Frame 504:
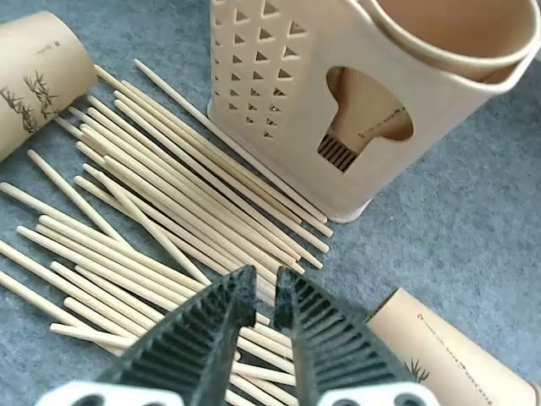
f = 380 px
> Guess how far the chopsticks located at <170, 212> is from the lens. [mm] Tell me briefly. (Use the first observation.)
254mm, roughly.
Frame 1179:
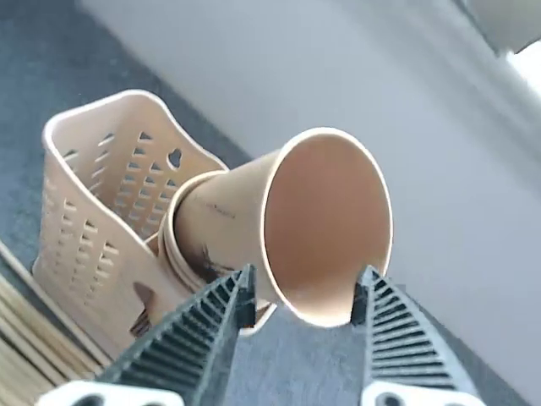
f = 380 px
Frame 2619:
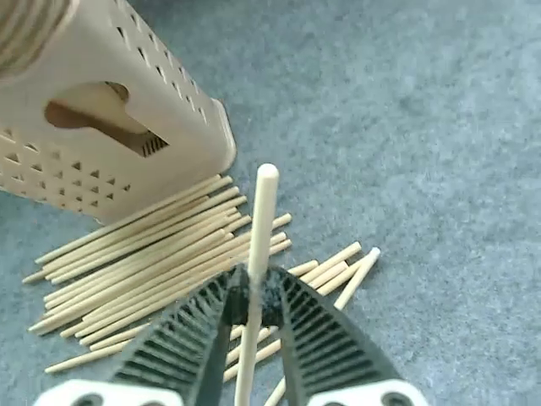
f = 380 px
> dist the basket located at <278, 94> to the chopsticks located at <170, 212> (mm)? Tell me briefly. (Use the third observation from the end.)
Around 107mm.
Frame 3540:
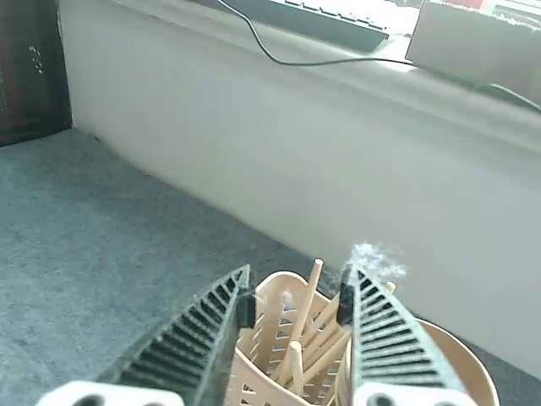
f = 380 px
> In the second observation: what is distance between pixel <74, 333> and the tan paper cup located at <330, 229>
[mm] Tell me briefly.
The distance is about 214mm.
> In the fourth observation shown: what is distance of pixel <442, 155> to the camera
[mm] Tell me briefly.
The depth is 374mm.
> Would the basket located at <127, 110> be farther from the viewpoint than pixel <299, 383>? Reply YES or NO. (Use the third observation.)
YES
